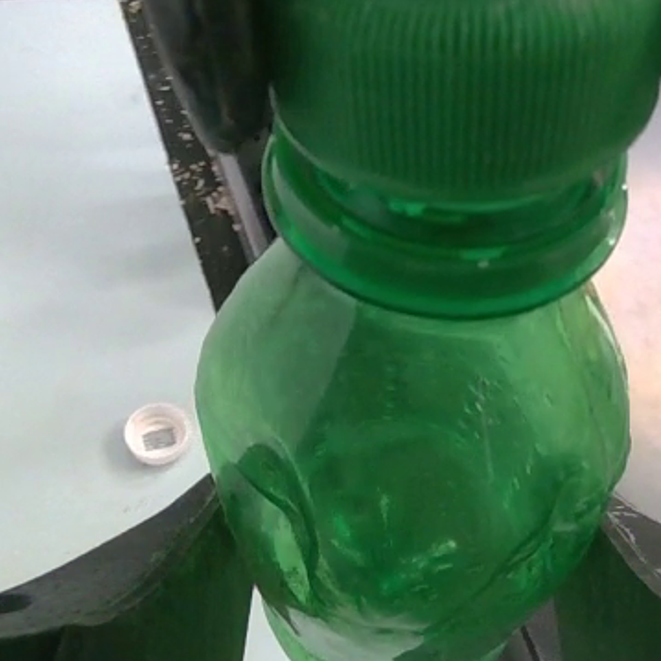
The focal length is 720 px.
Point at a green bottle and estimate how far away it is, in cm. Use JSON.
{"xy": [415, 415], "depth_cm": 8.1}
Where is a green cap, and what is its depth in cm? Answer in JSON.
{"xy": [452, 69], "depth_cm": 4.8}
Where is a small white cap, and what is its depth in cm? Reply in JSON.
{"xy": [157, 433], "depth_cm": 36.7}
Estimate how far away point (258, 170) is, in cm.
47.2
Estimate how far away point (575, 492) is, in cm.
9.3
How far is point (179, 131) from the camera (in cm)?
48.7
